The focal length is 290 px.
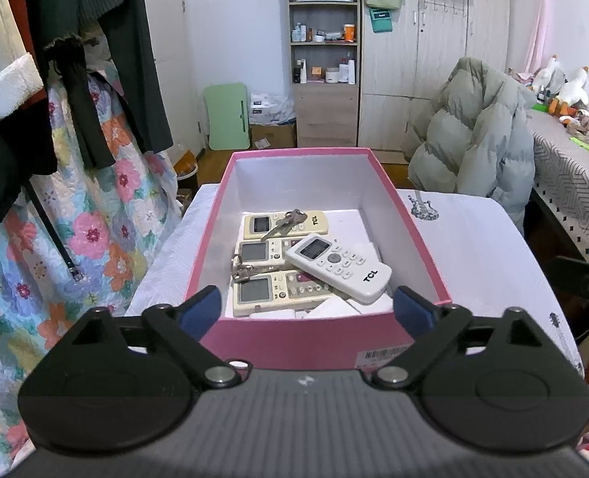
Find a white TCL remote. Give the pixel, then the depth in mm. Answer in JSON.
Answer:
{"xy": [338, 267], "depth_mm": 329}

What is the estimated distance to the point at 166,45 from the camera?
5.213 ft

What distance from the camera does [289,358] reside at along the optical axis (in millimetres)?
234

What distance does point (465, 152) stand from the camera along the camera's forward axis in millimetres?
900

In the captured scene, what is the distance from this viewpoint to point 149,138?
85.1 cm

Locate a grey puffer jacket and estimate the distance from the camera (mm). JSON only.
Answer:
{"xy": [473, 135], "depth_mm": 825}

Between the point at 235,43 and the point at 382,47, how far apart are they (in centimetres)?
116.2

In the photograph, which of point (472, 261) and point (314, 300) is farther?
point (472, 261)

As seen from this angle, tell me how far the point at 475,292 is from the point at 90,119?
3.649 ft

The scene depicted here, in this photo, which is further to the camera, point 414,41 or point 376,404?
point 414,41

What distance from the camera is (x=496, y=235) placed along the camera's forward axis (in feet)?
1.36

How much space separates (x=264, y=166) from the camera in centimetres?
42.5

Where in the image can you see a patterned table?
(576, 166)

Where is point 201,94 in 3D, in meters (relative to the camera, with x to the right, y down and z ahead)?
(-0.821, -1.236, 2.238)

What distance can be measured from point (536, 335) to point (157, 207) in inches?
50.41

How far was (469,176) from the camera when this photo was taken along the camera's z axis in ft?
2.66

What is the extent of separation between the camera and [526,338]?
0.07 m

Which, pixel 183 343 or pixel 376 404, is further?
pixel 183 343

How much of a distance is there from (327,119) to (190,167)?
1034 mm

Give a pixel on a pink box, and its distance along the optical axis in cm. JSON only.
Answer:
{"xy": [301, 344], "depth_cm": 21.5}

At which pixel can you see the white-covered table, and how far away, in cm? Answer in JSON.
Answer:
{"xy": [478, 245], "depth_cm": 39.8}

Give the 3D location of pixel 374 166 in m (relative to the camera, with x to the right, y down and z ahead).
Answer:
(0.111, -0.100, 0.389)
